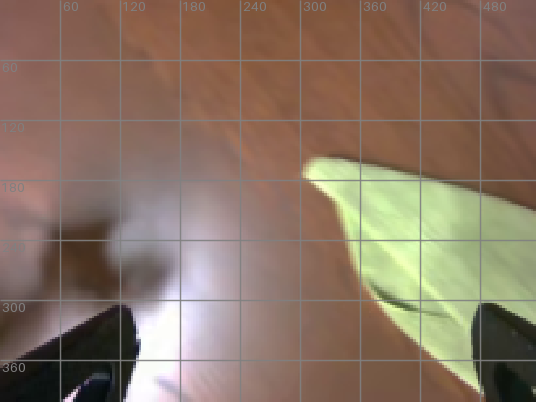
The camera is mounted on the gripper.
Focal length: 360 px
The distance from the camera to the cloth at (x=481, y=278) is 32 cm.
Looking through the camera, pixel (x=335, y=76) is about 36 cm away.
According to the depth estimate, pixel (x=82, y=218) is 39 cm from the camera.
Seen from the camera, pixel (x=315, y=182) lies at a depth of 35 cm.
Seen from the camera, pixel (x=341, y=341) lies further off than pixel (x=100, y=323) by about 26 cm.
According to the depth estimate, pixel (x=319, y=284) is 35 cm from the camera.
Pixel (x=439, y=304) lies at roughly 32 cm from the camera.
